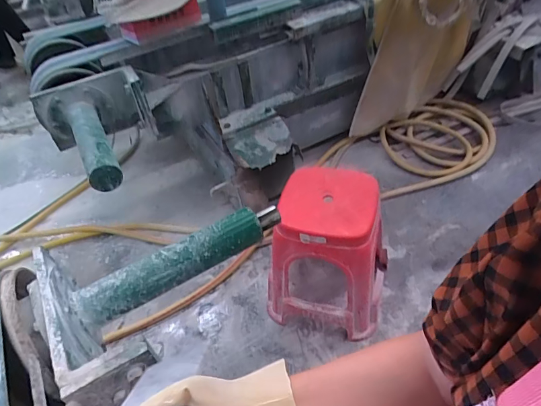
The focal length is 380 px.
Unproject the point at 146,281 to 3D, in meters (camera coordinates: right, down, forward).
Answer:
(-0.249, 0.158, 0.759)

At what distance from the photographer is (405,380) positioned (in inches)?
13.72

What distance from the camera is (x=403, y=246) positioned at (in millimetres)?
1594

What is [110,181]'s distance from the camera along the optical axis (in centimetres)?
99.9

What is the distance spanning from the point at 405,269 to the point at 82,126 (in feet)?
4.104

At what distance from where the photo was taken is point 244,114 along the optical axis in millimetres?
1570

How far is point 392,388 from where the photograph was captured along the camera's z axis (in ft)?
1.143

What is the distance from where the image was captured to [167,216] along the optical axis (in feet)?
6.001

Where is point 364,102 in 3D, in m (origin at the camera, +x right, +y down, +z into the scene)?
(0.468, -0.500, 1.899)

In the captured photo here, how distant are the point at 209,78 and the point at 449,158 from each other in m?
1.305

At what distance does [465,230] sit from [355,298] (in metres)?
0.726

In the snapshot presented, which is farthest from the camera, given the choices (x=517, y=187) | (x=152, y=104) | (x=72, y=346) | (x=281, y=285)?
(x=517, y=187)

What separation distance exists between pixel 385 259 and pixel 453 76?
4.419 ft

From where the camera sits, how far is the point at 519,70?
2.111m

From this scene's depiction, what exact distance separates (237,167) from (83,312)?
85.4cm

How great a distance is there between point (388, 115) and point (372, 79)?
0.294 meters

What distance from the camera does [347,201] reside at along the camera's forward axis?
113.4 cm

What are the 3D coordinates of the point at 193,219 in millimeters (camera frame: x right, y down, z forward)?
(-377, 80, 1847)

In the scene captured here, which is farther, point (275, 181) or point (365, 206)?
point (275, 181)

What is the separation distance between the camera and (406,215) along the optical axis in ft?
5.623

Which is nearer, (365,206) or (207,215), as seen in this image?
(365,206)

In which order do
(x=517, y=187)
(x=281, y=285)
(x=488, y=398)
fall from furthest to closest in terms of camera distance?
(x=517, y=187), (x=281, y=285), (x=488, y=398)
